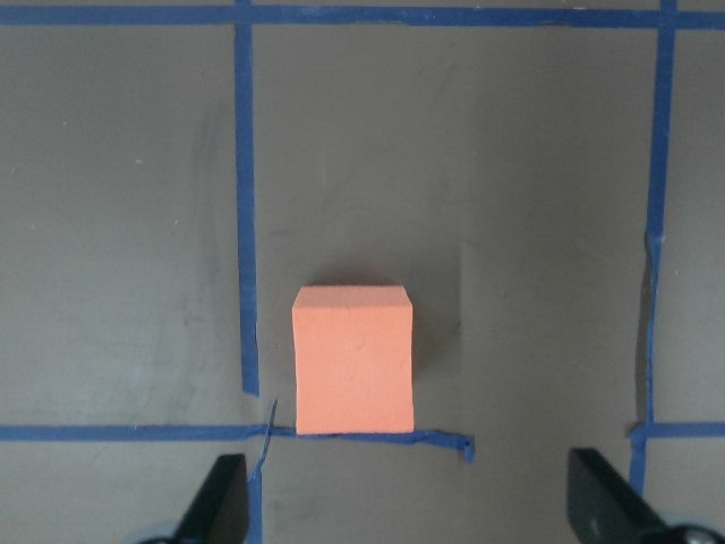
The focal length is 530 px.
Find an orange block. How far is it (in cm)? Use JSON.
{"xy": [354, 329], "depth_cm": 24.8}
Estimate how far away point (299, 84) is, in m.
0.29
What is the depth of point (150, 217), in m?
0.30
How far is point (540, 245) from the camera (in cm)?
30.3
